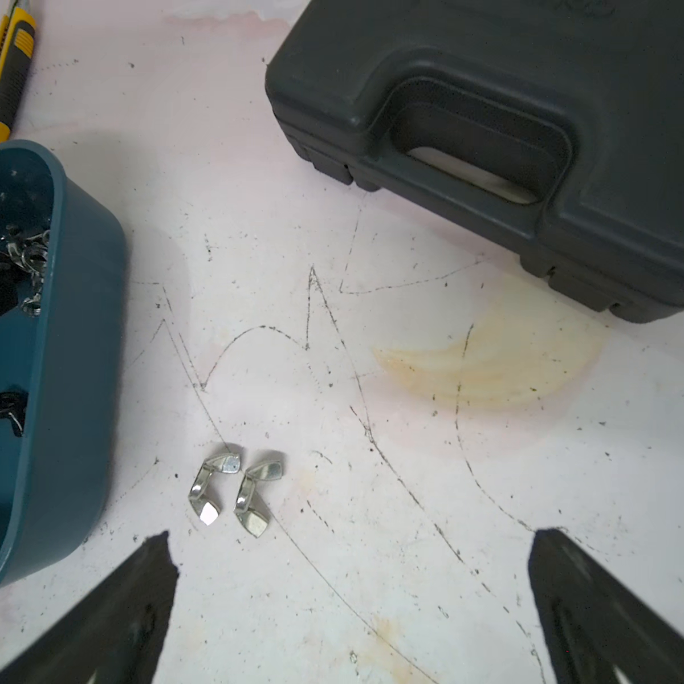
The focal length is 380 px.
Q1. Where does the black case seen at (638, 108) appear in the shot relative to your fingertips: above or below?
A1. The black case seen at (638, 108) appears above the fingertips in the shot.

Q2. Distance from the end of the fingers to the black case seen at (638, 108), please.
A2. I estimate 18.9cm.

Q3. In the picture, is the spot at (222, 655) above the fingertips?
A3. No.

